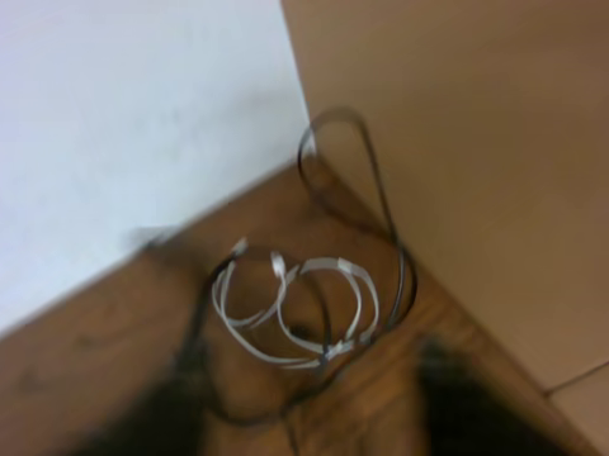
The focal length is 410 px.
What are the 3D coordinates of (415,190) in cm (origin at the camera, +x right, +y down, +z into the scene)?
(10.7, -3.6, 39.4)

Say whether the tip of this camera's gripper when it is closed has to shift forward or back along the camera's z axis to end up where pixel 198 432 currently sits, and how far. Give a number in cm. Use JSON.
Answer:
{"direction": "back", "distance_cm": 2.0}

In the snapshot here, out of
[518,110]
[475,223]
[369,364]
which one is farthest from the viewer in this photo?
[369,364]

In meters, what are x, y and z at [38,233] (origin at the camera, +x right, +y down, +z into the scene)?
(-0.291, 0.006, 0.449)

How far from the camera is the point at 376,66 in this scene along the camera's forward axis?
0.330 meters

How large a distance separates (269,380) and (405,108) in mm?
310

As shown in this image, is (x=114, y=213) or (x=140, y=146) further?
(x=114, y=213)

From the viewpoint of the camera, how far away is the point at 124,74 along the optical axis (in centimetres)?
38.5

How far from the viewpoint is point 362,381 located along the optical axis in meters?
0.430

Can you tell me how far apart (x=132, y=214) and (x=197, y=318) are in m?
0.150

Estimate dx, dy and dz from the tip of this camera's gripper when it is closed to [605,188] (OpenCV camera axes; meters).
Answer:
(0.155, -0.055, 0.114)

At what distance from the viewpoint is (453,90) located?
0.267 metres

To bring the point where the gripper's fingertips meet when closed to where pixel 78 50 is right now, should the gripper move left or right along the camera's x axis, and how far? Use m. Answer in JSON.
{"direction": "left", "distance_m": 0.194}

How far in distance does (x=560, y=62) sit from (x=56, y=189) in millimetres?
445

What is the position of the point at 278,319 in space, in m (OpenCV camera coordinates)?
(-0.030, 0.107, 0.481)

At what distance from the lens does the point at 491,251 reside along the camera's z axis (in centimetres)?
34.0

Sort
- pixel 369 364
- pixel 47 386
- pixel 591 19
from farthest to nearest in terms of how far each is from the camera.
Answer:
pixel 47 386, pixel 369 364, pixel 591 19

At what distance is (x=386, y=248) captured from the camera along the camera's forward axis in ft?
1.665

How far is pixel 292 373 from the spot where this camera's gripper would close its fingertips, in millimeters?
372

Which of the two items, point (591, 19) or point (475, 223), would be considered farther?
point (475, 223)

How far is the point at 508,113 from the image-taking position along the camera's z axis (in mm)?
236

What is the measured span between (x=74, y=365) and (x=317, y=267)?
1.029ft

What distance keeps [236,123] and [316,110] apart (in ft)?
0.325

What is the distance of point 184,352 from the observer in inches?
18.78

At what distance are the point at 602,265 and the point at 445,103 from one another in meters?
0.140

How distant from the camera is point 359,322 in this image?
1.521 ft

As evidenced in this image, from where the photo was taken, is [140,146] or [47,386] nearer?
[140,146]
